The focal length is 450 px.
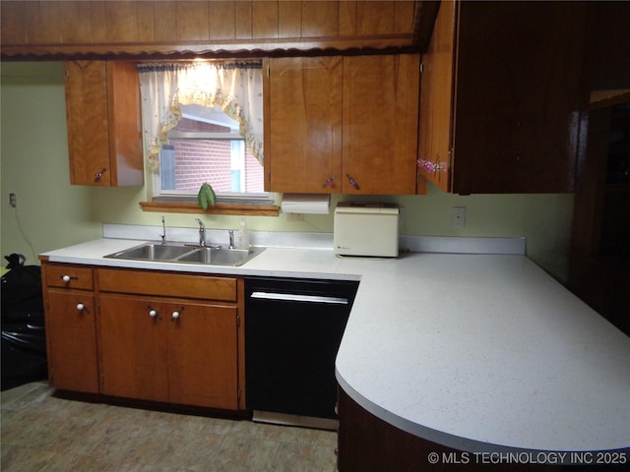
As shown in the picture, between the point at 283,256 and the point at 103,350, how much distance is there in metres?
1.14

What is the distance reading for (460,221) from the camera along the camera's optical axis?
102 inches

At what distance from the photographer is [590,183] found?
222 cm

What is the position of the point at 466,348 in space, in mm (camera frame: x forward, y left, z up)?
(1261, -427, -319)

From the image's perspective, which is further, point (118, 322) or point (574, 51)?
point (118, 322)

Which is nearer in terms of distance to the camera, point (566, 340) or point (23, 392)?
point (566, 340)

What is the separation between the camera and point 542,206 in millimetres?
2492

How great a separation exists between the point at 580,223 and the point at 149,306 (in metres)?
2.32

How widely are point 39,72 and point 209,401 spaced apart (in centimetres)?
242

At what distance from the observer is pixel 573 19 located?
3.82 ft

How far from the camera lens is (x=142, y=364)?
246cm

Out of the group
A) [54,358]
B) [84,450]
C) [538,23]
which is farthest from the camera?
[54,358]

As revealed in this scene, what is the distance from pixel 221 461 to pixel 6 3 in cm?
281

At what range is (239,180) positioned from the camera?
9.57ft

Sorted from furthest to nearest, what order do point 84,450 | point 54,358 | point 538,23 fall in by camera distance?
point 54,358, point 84,450, point 538,23

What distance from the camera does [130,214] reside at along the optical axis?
2.99 metres

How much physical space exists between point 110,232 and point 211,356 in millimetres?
1255

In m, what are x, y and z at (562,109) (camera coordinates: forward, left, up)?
(1.19, -0.66, 0.34)

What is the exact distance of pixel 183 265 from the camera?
7.61ft

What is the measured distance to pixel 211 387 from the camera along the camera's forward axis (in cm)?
239

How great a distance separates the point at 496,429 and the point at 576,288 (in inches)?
69.3

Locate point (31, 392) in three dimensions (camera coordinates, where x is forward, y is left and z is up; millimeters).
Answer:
(2686, 1710, -945)

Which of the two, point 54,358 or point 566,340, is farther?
point 54,358
